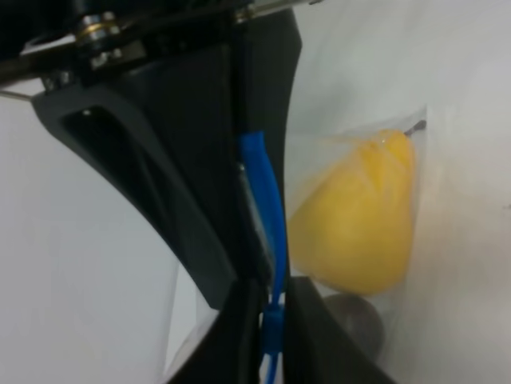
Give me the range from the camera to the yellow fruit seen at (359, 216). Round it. ~23 cm
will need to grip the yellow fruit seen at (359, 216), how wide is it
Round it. ~6 cm
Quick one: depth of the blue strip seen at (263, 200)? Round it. ~12 cm
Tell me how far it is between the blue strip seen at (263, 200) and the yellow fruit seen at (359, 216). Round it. ~12 cm
